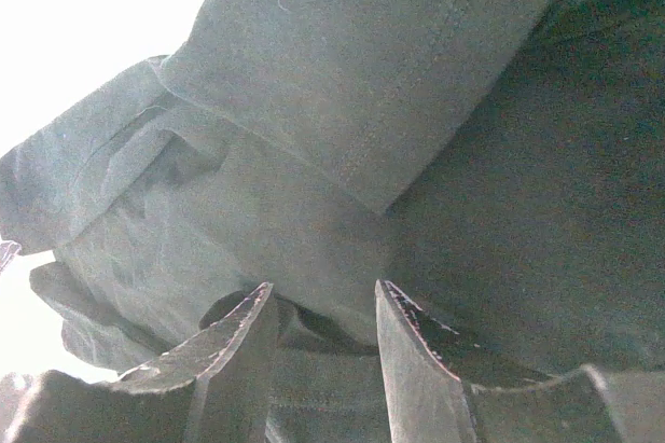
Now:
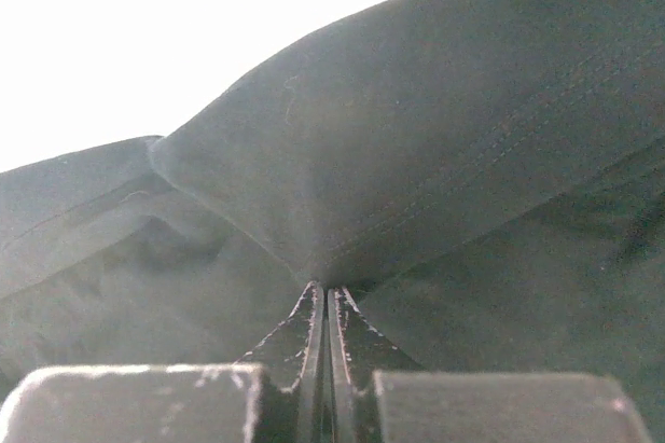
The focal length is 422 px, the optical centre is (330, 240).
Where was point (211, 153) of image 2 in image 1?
[203, 53]
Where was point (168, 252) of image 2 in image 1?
[188, 169]
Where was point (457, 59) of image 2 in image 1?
out of view
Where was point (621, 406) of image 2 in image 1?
on the gripper
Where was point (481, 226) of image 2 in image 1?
[471, 99]
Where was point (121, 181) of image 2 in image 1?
[144, 101]
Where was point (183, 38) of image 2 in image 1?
out of view
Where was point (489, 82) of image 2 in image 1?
out of view
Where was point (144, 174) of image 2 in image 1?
[161, 90]
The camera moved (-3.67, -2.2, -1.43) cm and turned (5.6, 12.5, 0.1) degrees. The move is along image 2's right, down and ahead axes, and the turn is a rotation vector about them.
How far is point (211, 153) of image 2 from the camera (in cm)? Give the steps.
Same point in image 1: (203, 53)
Lens distortion: small
Without the rotation = (203, 53) rotated by (-5.6, -12.5, -0.1) degrees = (101, 86)
Disparity in x = 101 - 211 = -110 px
Pixels from centre = 101 - 330 = -229 px
Depth = (focal length * move right - pixels from centre * move ahead) / disparity = (422 * (-3.67) - (-229) * (-1.43)) / (-110) = (-1548.74 - 327.47) / (-110) = -1876.21 / (-110) = 17.1 cm
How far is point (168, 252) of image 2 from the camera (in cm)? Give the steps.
Same point in image 1: (188, 169)
Lens distortion: small
Without the rotation = (188, 169) rotated by (-5.6, -12.5, -0.1) degrees = (78, 206)
Disparity in x = 78 - 168 = -90 px
Pixels from centre = 78 - 330 = -252 px
Depth = (focal length * move right - pixels from centre * move ahead) / disparity = (422 * (-3.67) - (-252) * (-1.43)) / (-90) = (-1548.74 - 360.36) / (-90) = -1909.1 / (-90) = 21.2 cm
